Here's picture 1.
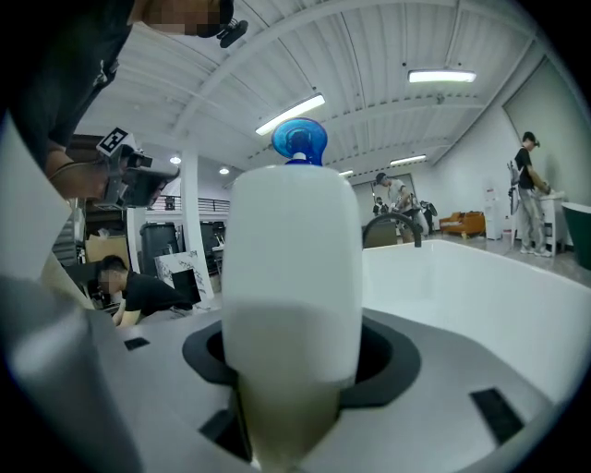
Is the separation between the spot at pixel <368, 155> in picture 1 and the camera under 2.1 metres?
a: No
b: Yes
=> a
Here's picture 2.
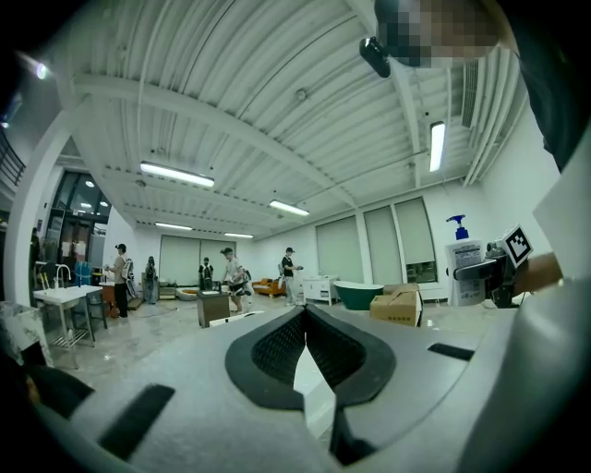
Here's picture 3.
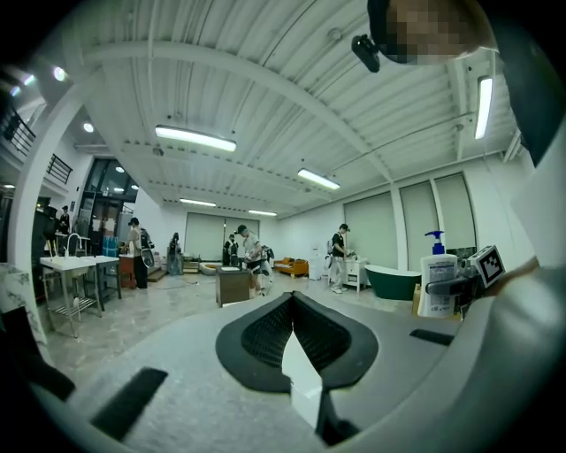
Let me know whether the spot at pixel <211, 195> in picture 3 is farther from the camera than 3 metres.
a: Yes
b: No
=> a
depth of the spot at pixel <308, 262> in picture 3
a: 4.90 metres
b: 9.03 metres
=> a
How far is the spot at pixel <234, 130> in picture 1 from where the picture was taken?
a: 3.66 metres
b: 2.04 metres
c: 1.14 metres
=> b
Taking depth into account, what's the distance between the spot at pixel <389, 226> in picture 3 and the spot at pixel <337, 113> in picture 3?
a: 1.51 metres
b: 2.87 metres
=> b
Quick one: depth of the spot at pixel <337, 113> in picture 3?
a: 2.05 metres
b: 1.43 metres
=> b
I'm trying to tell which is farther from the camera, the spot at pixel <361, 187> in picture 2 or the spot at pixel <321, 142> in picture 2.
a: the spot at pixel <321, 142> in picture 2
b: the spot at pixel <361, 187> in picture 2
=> b
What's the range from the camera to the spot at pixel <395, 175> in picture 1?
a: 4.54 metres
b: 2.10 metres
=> a
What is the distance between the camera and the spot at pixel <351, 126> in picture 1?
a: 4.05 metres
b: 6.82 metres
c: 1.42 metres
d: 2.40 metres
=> d
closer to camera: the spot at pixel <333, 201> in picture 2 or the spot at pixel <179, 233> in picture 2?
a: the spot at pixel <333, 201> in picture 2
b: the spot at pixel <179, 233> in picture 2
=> a
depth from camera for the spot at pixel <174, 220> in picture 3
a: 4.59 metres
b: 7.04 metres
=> a
